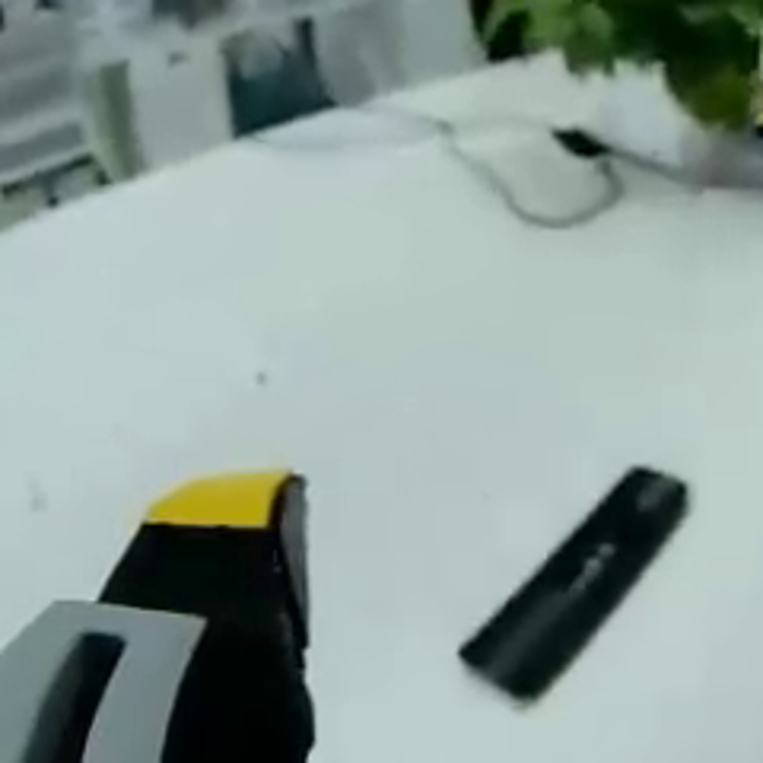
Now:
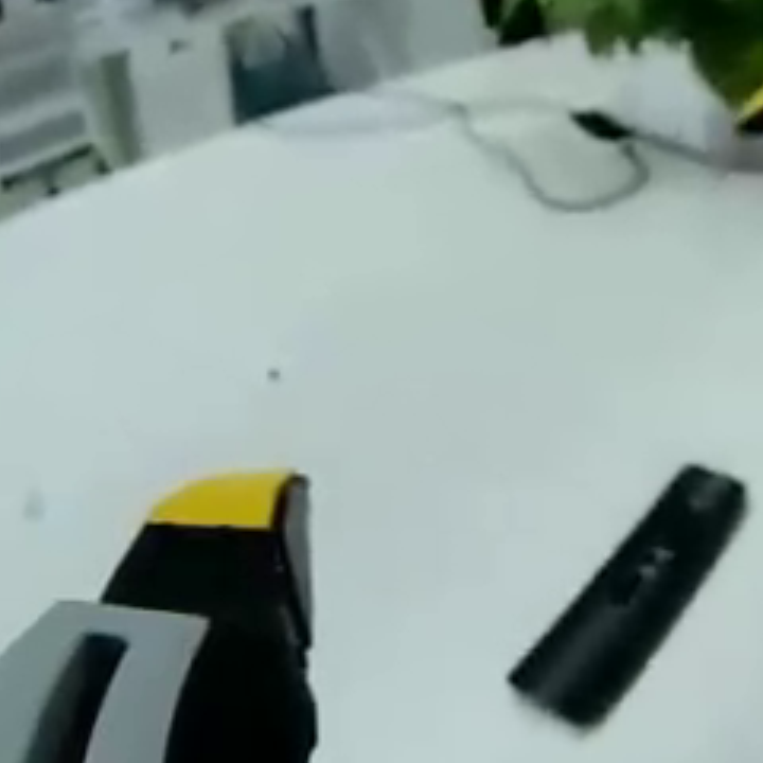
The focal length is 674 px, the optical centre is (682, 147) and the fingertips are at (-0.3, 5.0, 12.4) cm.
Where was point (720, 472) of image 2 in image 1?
[665, 473]
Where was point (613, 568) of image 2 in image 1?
[559, 560]
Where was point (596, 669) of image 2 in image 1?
[542, 649]
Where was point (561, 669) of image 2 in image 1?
[510, 647]
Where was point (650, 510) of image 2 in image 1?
[597, 507]
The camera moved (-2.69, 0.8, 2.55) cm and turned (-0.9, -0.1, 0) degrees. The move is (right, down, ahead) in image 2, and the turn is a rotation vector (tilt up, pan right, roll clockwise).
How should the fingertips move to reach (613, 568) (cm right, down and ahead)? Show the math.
Match in image 1: (559, 560)
Lens distortion: too large to triangulate
Estimated depth ≈ 25.5 cm
Right of the camera ≈ -3.0 cm
Down from the camera ≈ 18.6 cm
From the fingertips = (right, down, depth) - fingertips = (-3.0, 18.6, 25.5) - (-0.3, 5.0, 12.4) = (-2.7, 13.6, 13.1) cm
Between the fingers? no
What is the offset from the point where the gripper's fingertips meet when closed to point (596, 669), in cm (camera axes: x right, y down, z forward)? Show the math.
Match in image 1: (542, 649)
Lens distortion: too large to triangulate
Estimated depth ≈ 20.5 cm
Right of the camera ≈ -3.4 cm
Down from the camera ≈ 20.5 cm
From the fingertips = (right, down, depth) - fingertips = (-3.4, 20.5, 20.5) - (-0.3, 5.0, 12.4) = (-3.1, 15.5, 8.1) cm
Between the fingers? no
